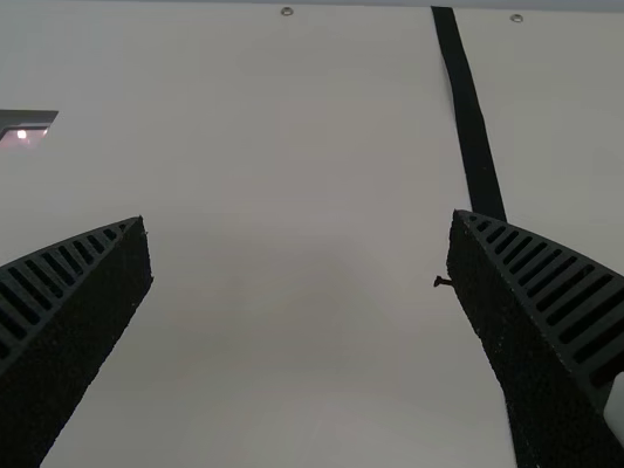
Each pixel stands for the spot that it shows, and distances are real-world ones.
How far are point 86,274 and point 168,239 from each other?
247mm

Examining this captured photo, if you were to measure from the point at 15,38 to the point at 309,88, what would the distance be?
0.327 metres

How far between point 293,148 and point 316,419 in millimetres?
219

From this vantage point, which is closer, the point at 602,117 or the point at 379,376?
the point at 379,376

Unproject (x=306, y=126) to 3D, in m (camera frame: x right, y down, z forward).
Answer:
(-0.005, -0.093, 0.401)

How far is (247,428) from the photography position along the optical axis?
0.840ft

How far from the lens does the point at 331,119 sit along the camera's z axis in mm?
406

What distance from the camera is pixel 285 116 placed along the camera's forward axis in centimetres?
41.0

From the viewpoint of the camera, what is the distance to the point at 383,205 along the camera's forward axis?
1.141ft

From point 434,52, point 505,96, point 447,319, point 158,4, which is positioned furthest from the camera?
point 158,4

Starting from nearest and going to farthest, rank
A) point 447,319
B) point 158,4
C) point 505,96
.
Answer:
point 447,319
point 505,96
point 158,4

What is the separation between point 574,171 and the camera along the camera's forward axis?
36.4 cm

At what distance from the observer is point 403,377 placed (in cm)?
27.0

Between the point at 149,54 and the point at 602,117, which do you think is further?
the point at 149,54

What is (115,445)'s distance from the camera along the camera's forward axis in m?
0.253

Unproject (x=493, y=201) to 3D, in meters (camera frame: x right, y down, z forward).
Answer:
(0.139, -0.025, 0.346)

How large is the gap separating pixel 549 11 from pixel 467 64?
189 mm

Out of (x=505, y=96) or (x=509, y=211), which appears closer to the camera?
(x=509, y=211)

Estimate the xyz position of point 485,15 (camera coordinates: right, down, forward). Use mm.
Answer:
(195, -245, 505)

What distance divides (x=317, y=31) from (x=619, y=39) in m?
0.324

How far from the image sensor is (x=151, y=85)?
1.443 feet

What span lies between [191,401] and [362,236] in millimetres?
155

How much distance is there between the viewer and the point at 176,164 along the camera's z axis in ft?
1.240
